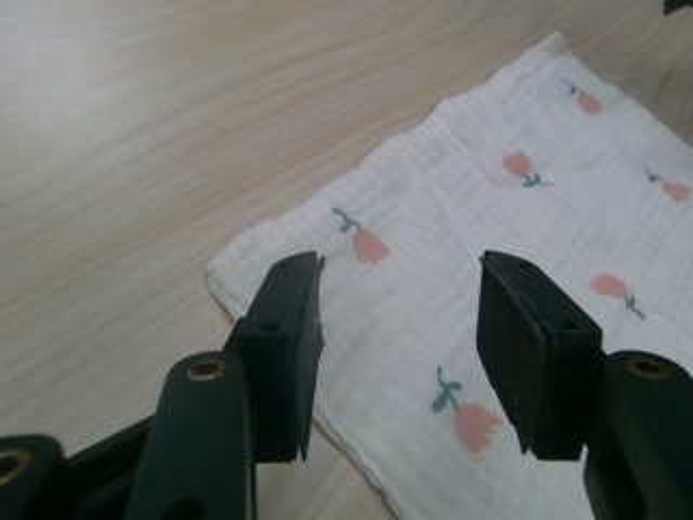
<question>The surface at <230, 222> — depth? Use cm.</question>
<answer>18.0 centimeters</answer>
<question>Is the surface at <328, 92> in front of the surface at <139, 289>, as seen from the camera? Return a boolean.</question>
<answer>false</answer>
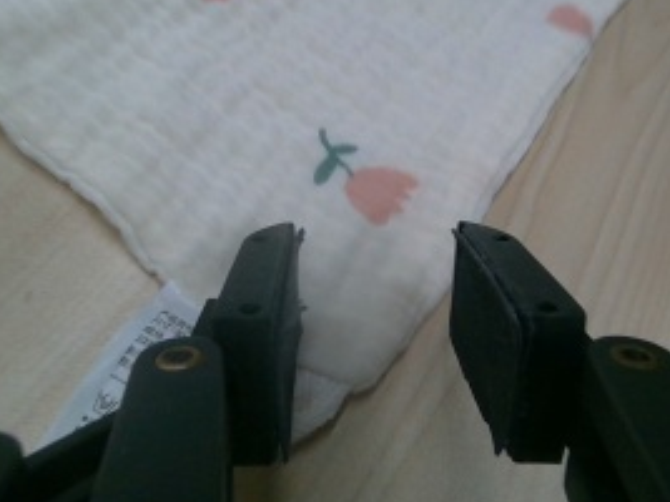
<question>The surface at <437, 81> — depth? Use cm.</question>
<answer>15.4 centimeters</answer>
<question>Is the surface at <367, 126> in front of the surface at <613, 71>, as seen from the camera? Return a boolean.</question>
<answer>true</answer>
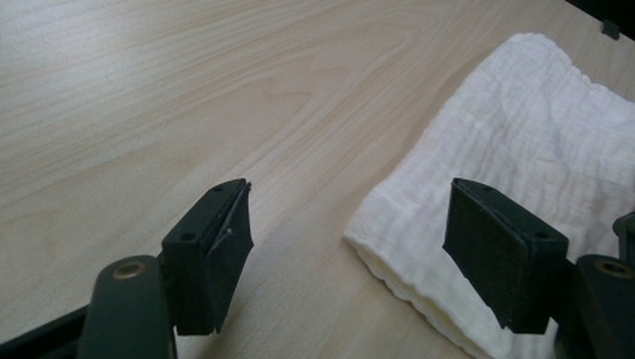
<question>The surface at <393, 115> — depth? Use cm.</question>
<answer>20.2 centimeters</answer>
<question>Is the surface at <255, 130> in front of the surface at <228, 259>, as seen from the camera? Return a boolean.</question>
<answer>false</answer>
